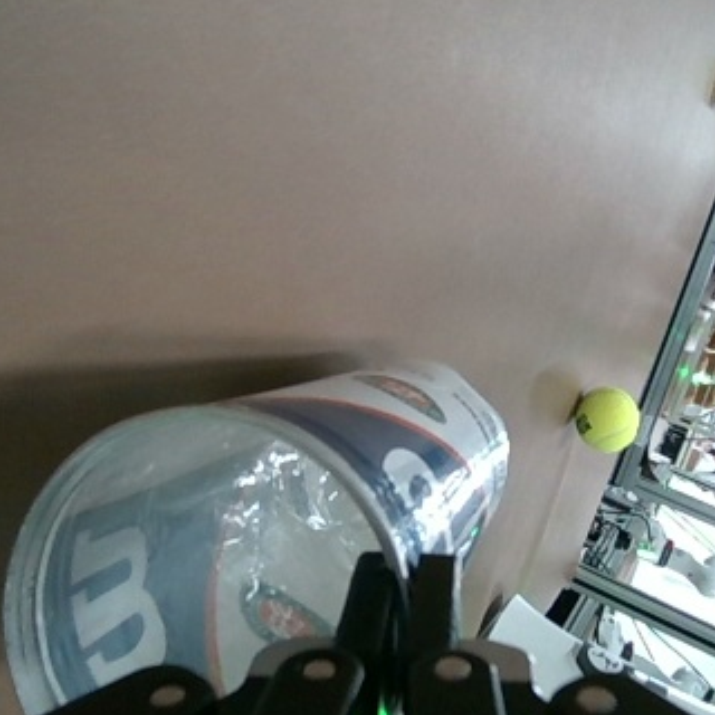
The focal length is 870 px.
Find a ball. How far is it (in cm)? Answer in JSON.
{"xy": [604, 416], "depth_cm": 90.0}
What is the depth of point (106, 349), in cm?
20.3
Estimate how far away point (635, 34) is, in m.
0.566
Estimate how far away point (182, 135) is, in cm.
20.0
